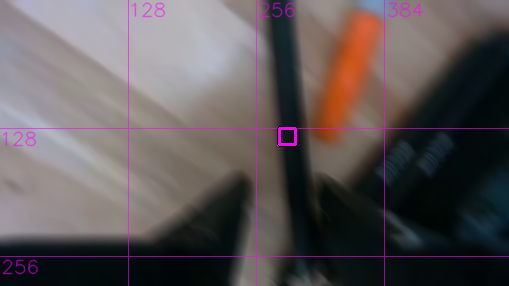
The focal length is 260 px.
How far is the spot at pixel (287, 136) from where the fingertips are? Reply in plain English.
The spot at pixel (287, 136) lies roughly 0.023 meters from the fingertips.
